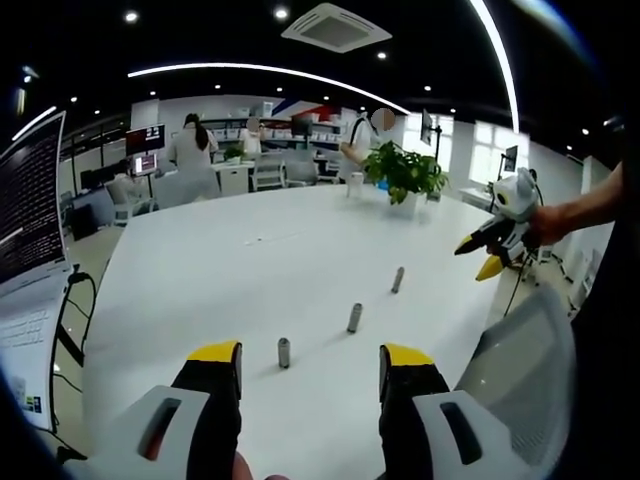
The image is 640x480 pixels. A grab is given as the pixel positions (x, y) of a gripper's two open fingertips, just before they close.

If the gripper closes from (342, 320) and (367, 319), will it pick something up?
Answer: Yes

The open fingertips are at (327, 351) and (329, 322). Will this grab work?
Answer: No

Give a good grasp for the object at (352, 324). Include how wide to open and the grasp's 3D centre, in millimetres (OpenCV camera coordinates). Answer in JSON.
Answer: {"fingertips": [[344, 319], [365, 320]], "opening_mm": 35, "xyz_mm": [64, 111, 318]}

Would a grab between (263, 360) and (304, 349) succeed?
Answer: Yes

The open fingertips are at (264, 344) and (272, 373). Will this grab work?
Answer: No

